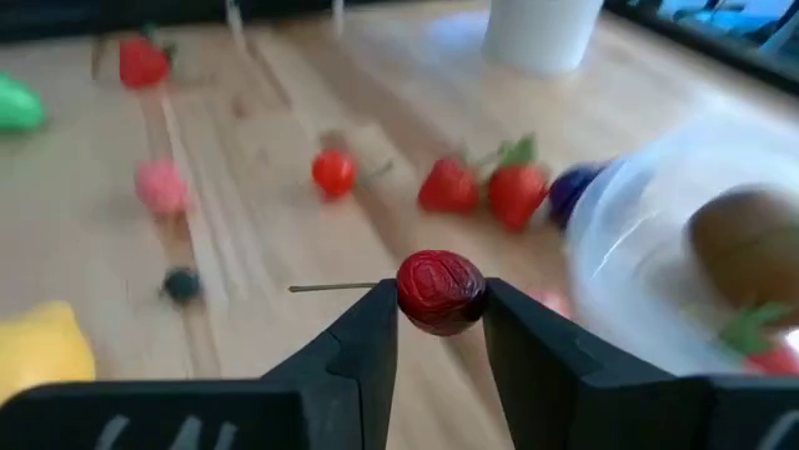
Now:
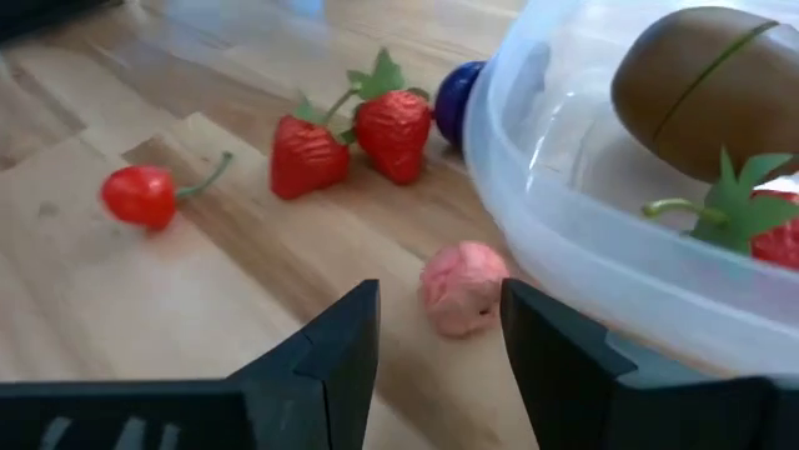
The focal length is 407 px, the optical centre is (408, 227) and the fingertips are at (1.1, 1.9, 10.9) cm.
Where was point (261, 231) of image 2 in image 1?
[404, 227]
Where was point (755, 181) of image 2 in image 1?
[762, 321]
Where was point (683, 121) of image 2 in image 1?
[728, 266]
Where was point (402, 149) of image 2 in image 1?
[519, 209]
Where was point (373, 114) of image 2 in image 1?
[509, 178]
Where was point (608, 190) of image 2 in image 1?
[660, 290]
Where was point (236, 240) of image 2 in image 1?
[386, 227]
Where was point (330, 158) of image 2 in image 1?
[466, 195]
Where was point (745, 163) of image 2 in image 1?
[764, 304]
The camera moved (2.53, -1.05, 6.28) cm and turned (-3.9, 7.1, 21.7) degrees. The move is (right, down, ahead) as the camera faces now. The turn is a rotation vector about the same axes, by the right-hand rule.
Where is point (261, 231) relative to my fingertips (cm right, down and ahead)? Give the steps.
Same point in image 1: (404, 227)
Lens distortion: small
With the camera's turn undone = (404, 227) rotated by (3.9, -7.1, -21.7) degrees = (349, 211)
Disparity in x = 349 − 261 = 88 px
Pixels from centre = 349 − 408 = -59 px
Depth = (focal length × move right − pixels from centre × move ahead) / disparity = (407 × 2.53 − (-59) × 6.28) / 88 = (1029.71 − (-370.52)) / 88 = 1400.23 / 88 = 15.9 cm
Right of the camera = (x − centre x) × depth / focal length = (261 − 408) × 15.9 / 407 = -5.7 cm
Down from the camera = (y − centre y) × depth / focal length = (231 − 227) × 15.9 / 407 = 0.2 cm
Offset = (right, down, depth) − fingertips = (-5.7, 0.2, 15.9) − (1.1, 1.9, 10.9) = (-6.8, -1.7, 5.0) cm
Between the fingers? no
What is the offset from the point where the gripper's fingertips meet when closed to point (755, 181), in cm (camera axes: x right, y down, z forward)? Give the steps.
Same point in image 1: (762, 321)
Lens distortion: small
With the camera's turn undone = (762, 321) rotated by (3.9, -7.1, -21.7) degrees = (685, 171)
Disparity in x = 685 − 755 = -70 px
Pixels from centre = 685 − 408 = 277 px
Depth = (focal length × move right − pixels from centre × move ahead) / disparity = (407 × 2.53 − 277 × 6.28) / (-70) = (1029.71 − 1739.56) / (-70) = -709.85 / (-70) = 10.1 cm
Right of the camera = (x − centre x) × depth / focal length = (755 − 408) × 10.1 / 407 = 8.6 cm
Down from the camera = (y − centre y) × depth / focal length = (181 − 227) × 10.1 / 407 = -1.1 cm
Offset = (right, down, depth) − fingertips = (8.6, -1.1, 10.1) − (1.1, 1.9, 10.9) = (7.5, -3.0, -0.8) cm
Between the fingers? no
